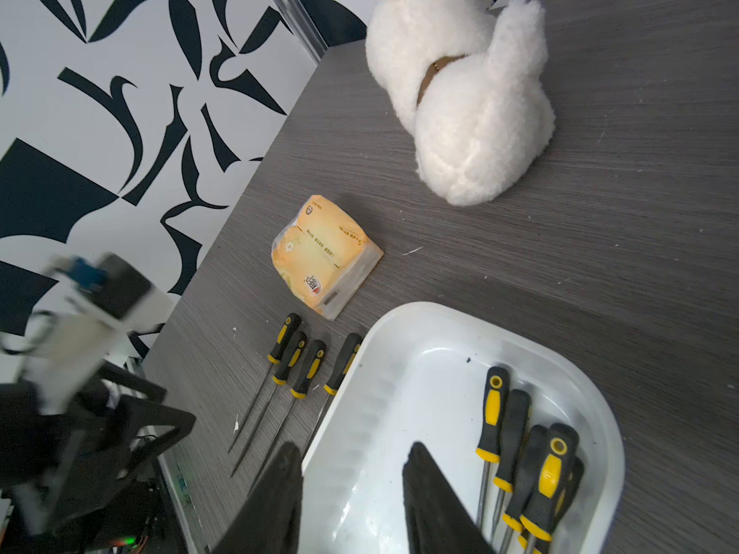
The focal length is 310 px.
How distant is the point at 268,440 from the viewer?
0.346 meters

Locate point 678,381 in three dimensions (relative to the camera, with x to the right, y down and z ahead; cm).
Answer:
(18.5, 5.9, 19.4)

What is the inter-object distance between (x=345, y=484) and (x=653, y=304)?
0.847 ft

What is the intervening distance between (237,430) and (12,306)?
437mm

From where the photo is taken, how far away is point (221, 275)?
0.545m

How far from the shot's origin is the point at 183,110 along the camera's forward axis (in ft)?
1.837

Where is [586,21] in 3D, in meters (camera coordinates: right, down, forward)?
(0.225, -0.249, 0.335)

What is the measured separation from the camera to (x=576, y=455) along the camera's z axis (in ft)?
0.644

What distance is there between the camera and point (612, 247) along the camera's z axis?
24.0 centimetres

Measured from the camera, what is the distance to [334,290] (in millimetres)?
327

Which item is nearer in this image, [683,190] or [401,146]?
[683,190]

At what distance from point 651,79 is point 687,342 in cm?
21.2

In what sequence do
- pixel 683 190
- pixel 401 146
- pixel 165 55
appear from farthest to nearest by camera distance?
1. pixel 165 55
2. pixel 401 146
3. pixel 683 190

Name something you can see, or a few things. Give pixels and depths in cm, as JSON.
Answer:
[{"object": "storage box", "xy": [410, 384], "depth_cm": 26.8}]

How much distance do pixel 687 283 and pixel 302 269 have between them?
1.045 ft

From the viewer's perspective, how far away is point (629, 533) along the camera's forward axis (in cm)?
18.0

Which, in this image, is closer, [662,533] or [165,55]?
[662,533]

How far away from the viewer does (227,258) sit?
22.00 inches
